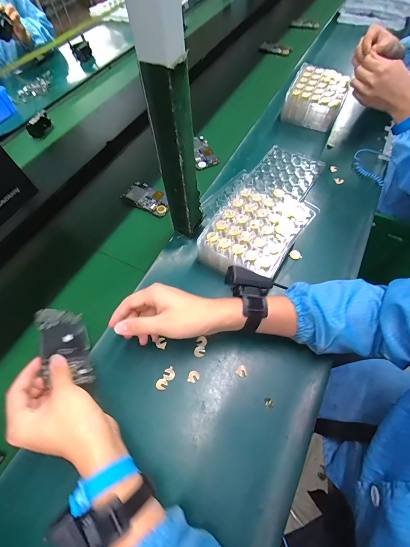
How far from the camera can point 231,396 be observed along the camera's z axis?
40.2cm

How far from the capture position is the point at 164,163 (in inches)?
15.50

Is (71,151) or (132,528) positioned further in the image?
(71,151)

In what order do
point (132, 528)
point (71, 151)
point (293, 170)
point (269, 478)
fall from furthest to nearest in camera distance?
point (71, 151) > point (293, 170) > point (269, 478) > point (132, 528)

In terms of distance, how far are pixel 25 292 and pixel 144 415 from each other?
0.402 m

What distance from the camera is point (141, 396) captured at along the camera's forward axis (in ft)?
1.319

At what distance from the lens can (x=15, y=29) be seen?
36.10 inches

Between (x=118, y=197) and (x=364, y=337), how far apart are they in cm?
56.7

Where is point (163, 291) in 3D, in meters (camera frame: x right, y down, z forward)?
(-0.057, 0.025, 0.363)

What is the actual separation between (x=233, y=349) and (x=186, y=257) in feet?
0.660

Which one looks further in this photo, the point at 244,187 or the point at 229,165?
the point at 229,165

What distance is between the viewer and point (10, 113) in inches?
33.67

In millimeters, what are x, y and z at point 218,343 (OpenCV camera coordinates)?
(23, 118, 442)

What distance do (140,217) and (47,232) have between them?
0.207m

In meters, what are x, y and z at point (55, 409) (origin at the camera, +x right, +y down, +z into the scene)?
(-0.165, 0.150, 0.290)

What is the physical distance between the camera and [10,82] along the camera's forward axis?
1.040m

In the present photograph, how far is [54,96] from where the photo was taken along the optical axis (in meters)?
1.002

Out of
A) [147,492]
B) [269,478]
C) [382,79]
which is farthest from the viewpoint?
[382,79]

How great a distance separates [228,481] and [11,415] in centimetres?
28.2

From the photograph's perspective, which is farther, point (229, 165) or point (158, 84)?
point (229, 165)

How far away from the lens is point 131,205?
61.8 cm

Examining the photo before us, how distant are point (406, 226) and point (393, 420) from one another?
570mm

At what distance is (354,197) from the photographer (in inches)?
24.28
